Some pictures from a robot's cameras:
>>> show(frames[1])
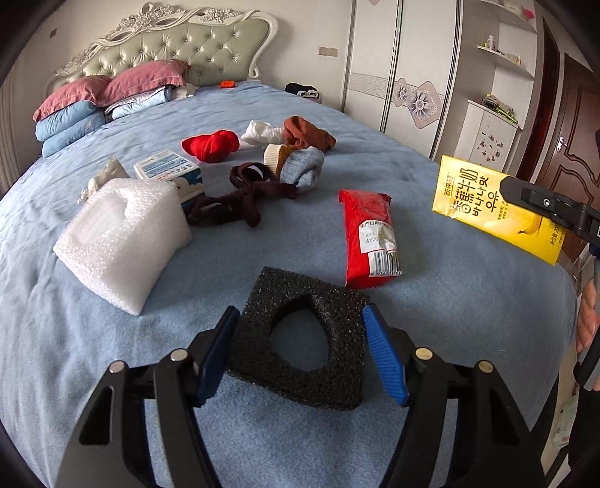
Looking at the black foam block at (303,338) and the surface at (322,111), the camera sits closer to the black foam block at (303,338).
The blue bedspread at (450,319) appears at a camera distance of 12 centimetres.
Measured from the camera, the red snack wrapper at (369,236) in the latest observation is 14 centimetres away.
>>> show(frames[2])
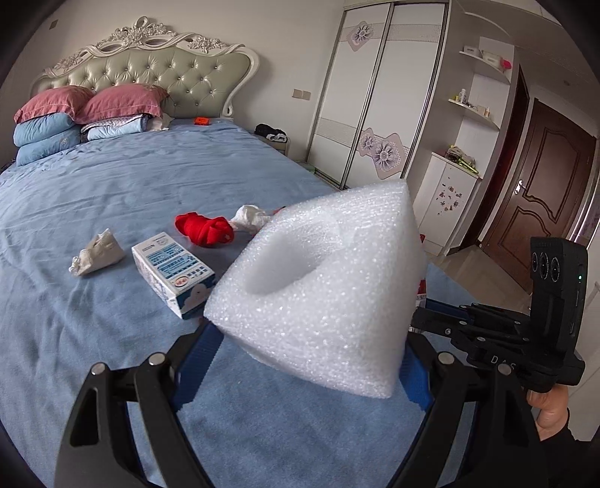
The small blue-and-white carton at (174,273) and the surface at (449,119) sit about 189 centimetres from each other.
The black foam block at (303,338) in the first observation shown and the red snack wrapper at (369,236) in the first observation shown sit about 7 centimetres from each other.
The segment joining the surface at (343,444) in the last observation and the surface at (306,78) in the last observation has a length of 247 centimetres.
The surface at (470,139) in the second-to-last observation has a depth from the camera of 112 centimetres.
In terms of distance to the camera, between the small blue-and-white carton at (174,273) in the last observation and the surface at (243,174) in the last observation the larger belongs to the surface at (243,174) in the last observation.
